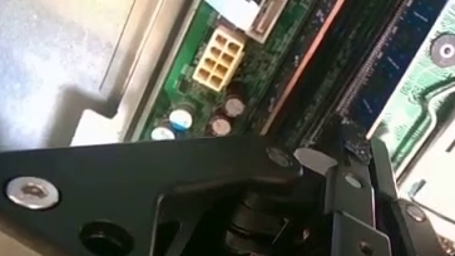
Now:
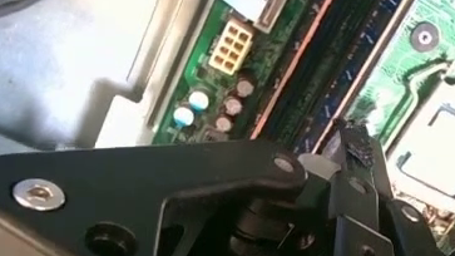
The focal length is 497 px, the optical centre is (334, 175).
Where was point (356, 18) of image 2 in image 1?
[368, 26]
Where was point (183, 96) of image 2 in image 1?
[163, 112]
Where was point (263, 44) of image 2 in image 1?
[257, 54]
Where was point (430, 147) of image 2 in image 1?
[448, 175]
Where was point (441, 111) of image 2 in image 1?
out of view
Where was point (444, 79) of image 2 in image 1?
out of view
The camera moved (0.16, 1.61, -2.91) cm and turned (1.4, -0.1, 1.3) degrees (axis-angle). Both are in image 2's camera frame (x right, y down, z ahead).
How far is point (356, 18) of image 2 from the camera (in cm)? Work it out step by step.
Same point in image 1: (368, 26)
Lens distortion: small
Without the rotation = (368, 26) rotated by (-1.4, 0.1, -1.3) degrees = (365, 38)
Shift in y = 38 - 18 = 20 px
Pixels from centre = 38 - 175 = -137 px
Depth = (focal length * move down - pixels from centre * move ahead) / shift = (497 * 1.61 - (-137) * (-2.91)) / 20 = (800.17 - 398.67) / 20 = 401.5 / 20 = 20.1 cm
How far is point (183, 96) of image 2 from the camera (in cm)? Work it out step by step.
Same point in image 1: (163, 112)
Lens distortion: small
Without the rotation = (163, 112) rotated by (-1.4, 0.1, -1.3) degrees = (163, 128)
Shift in y = 128 - 96 = 32 px
Pixels from centre = 128 - 175 = -47 px
Depth = (focal length * move down - pixels from centre * move ahead) / shift = (497 * 1.61 - (-47) * (-2.91)) / 32 = (800.17 - 136.77) / 32 = 663.4 / 32 = 20.7 cm
